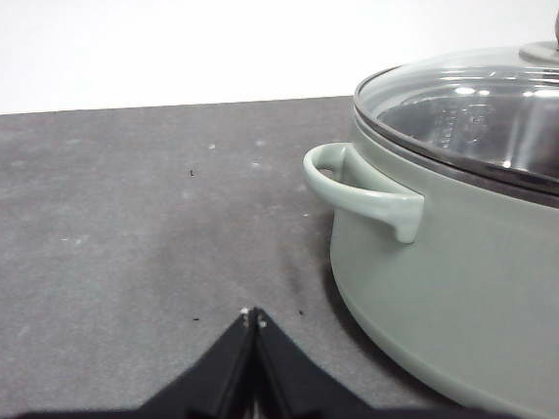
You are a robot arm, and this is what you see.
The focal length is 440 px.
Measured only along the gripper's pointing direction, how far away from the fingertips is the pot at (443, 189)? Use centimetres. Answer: 6.7 cm.
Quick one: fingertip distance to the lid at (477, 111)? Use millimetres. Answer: 285 mm.
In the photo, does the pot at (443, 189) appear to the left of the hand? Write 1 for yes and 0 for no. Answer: 0
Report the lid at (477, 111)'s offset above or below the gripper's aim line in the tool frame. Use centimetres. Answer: Up by 4.2 cm.
